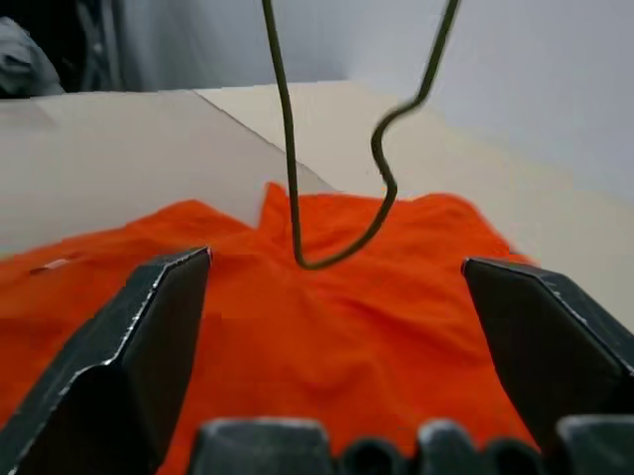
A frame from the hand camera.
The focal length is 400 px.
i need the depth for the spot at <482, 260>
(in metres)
0.098 m.
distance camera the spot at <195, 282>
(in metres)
0.089 m.
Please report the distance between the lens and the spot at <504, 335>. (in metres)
0.085 m.
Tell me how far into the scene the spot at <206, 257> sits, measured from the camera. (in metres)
0.101 m.
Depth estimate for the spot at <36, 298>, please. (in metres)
0.234 m.
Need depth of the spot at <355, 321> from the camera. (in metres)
0.258 m.
